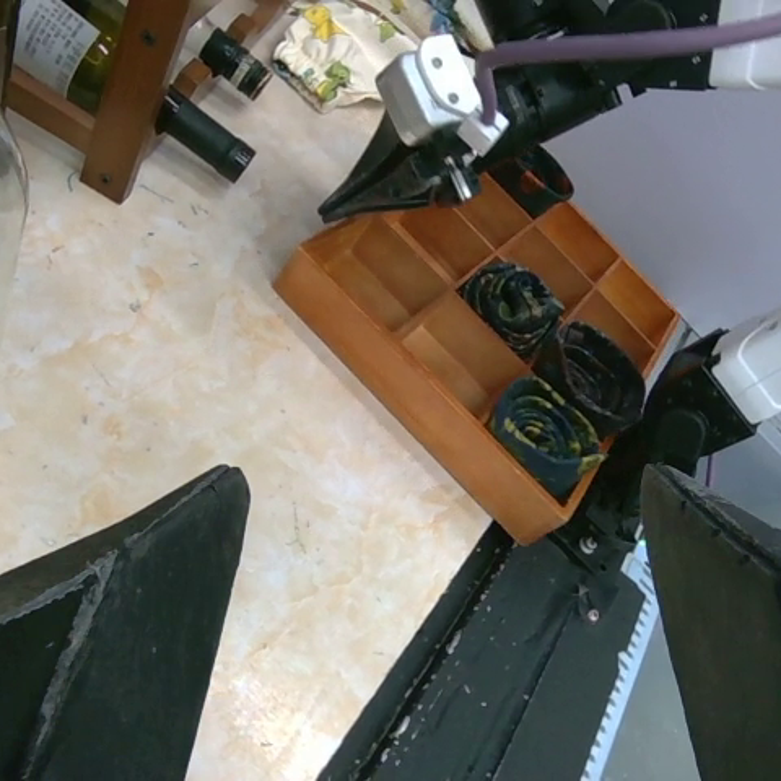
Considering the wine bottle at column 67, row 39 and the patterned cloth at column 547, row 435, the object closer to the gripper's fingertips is the patterned cloth.
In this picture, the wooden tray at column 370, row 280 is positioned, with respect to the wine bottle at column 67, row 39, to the right.
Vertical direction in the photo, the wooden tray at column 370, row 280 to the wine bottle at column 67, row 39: up.
